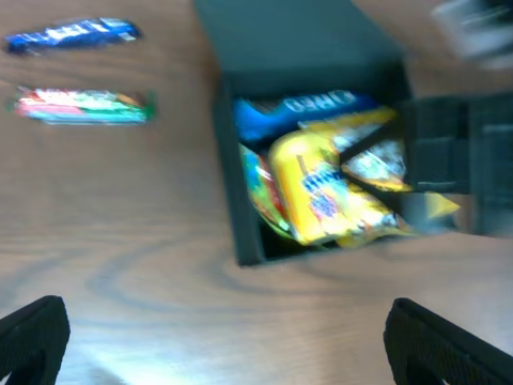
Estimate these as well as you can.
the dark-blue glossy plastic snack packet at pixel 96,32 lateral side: left
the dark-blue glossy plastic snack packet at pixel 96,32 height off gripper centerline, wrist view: up by 6.4 centimetres
